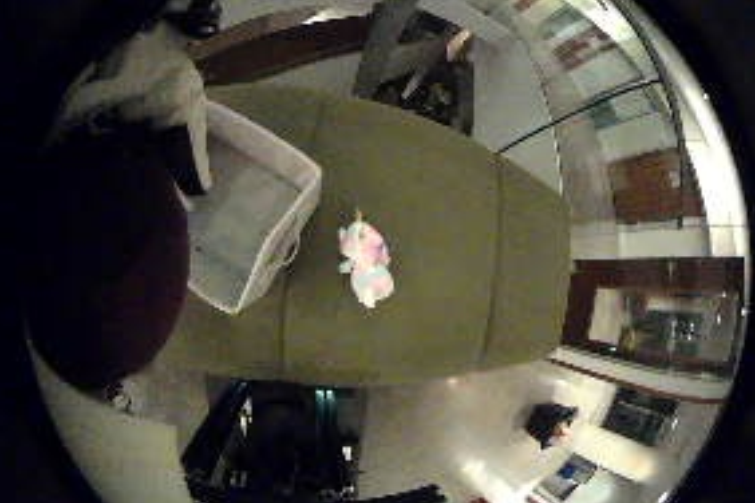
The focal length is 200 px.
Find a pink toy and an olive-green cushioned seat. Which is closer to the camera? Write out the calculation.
Pink toy: at (362, 247), depth ≈ 34.0 cm
Olive-green cushioned seat: at (472, 231), depth ≈ 53.3 cm
Compare the depths: 34.0 < 53.3
Closer to the camera: pink toy
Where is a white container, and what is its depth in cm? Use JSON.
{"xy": [247, 223], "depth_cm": 35.1}
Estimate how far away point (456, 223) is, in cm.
51.5
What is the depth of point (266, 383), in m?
0.478
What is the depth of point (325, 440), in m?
0.322
